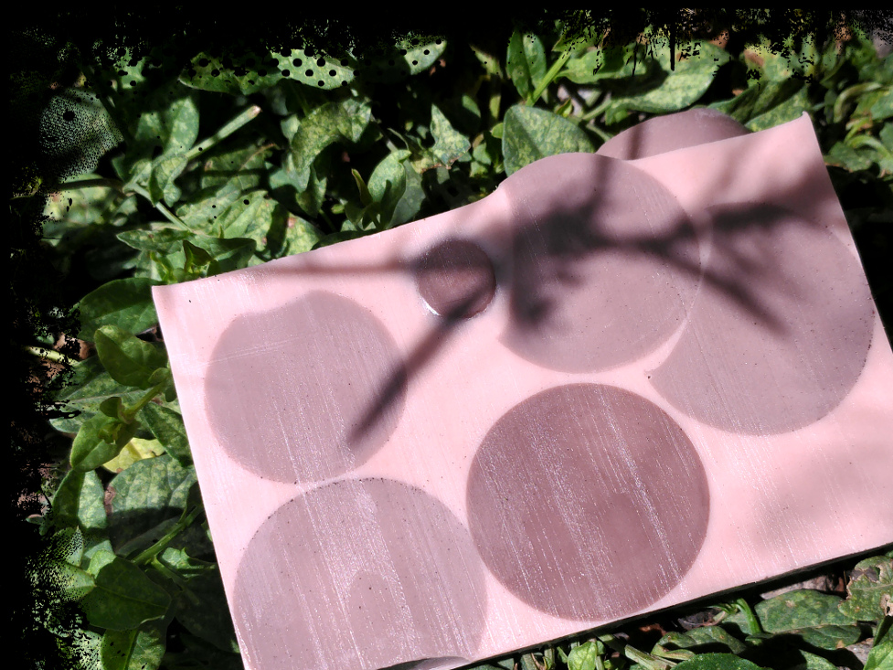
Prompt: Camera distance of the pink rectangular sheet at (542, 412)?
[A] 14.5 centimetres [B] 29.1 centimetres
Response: A

